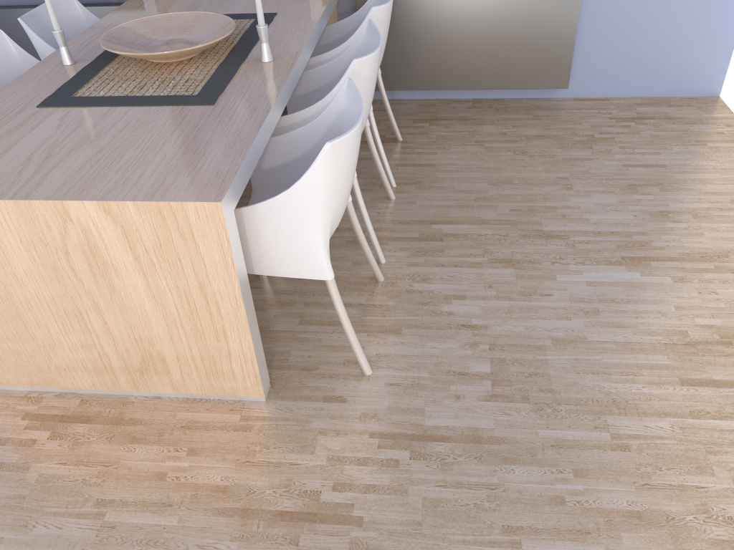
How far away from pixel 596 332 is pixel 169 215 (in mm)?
1415

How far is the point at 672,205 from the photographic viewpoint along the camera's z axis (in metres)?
2.71

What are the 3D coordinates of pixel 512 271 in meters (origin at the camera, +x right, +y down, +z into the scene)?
(0.55, -0.01, 2.41)

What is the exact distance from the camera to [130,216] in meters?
1.58

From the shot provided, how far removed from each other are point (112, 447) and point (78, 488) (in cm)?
14

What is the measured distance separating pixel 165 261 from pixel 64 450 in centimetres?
68

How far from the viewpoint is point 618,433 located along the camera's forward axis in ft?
5.91

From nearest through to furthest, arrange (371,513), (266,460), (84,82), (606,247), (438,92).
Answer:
1. (371,513)
2. (266,460)
3. (84,82)
4. (606,247)
5. (438,92)

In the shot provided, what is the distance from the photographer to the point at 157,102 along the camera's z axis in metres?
2.03

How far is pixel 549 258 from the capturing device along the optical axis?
246cm

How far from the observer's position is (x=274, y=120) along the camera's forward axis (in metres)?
1.98

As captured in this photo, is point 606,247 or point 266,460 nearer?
point 266,460

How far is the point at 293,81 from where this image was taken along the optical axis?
7.32 ft

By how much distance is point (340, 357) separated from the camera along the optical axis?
2.10 metres

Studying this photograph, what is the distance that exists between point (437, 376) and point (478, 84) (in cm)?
214

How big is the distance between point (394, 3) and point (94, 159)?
2.16 meters

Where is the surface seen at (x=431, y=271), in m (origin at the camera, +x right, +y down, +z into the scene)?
(0.25, -0.02, 2.44)

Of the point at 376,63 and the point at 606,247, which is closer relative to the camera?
the point at 376,63

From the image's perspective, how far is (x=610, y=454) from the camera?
68.9 inches

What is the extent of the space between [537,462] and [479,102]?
2.45m

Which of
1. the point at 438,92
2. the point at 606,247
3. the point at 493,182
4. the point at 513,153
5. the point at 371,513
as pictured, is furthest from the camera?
the point at 438,92

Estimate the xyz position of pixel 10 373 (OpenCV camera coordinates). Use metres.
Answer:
(-1.12, 0.31, 2.01)
